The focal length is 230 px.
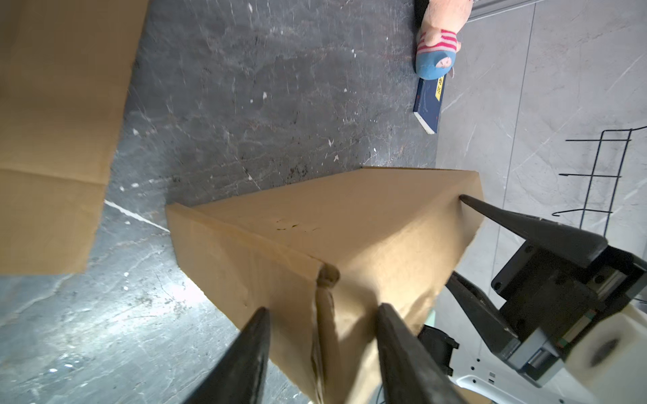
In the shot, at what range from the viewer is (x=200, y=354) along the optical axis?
0.691 feet

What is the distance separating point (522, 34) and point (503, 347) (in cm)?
75.3

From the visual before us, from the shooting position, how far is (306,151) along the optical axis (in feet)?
0.914

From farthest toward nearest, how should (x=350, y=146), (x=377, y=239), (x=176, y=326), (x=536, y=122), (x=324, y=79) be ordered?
(x=536, y=122) → (x=350, y=146) → (x=324, y=79) → (x=176, y=326) → (x=377, y=239)

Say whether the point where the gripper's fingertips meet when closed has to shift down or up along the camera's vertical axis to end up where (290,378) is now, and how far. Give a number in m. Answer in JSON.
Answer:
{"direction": "down", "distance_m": 0.021}

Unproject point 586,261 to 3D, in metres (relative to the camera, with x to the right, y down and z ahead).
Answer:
(0.162, 0.040, 0.138)

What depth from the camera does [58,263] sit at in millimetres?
126

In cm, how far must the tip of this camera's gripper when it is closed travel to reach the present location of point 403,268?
4.6

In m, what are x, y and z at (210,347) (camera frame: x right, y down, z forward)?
(-0.108, 0.140, 0.217)

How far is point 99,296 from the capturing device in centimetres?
15.3

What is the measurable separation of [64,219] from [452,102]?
2.760ft

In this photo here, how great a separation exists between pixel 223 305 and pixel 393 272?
0.322 ft

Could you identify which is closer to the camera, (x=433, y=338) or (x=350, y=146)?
(x=350, y=146)

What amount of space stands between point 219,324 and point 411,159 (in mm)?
491

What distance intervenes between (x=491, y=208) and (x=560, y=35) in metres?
0.686

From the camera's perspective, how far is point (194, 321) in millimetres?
202

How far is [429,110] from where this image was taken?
0.551m

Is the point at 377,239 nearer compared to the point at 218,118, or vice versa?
the point at 377,239

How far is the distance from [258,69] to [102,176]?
0.147 meters

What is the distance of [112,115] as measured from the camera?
13.9 cm

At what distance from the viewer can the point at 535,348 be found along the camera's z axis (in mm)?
150

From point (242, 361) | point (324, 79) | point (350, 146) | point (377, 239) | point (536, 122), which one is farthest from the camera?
point (536, 122)

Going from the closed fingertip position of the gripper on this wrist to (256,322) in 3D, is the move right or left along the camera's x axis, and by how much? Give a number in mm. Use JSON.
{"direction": "left", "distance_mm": 24}

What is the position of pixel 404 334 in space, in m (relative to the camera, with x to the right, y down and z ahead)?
(0.027, 0.044, 0.074)

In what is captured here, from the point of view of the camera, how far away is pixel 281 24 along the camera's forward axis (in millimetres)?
228

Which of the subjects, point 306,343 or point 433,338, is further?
point 433,338

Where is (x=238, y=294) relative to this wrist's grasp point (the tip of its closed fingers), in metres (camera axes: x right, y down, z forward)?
(-0.042, -0.002, 0.020)
